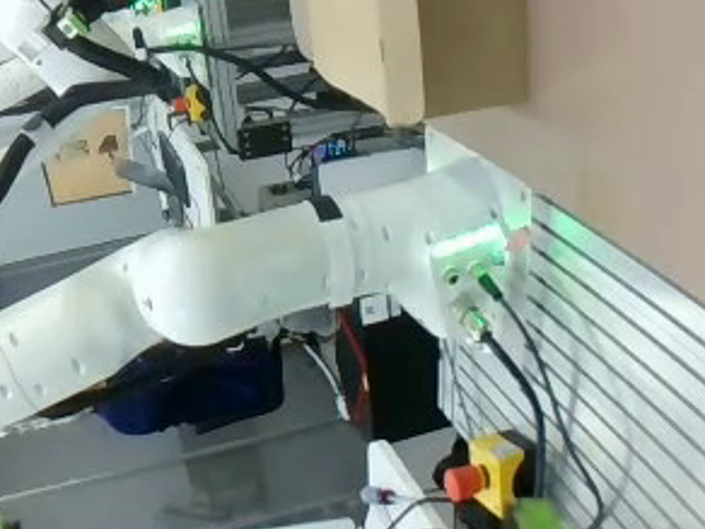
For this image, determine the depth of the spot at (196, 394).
Depth: 3.0 meters.
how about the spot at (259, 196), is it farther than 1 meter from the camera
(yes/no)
Yes.
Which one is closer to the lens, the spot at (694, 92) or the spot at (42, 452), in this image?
That's the spot at (694, 92).
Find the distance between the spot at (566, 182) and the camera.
Its depth is about 0.5 meters.
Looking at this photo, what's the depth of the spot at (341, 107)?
Maybe 2.6 meters.
